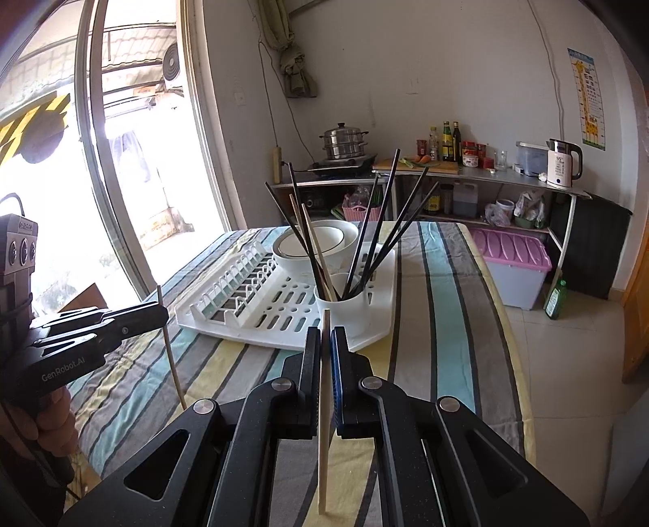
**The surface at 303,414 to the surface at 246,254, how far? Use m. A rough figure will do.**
0.56 m

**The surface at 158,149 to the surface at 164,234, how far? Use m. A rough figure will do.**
1.46 m

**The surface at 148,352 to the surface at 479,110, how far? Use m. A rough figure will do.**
1.82 m

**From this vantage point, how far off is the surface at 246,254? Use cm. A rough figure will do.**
59 cm

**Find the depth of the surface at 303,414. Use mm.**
68 mm

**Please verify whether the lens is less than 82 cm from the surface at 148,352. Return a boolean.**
true

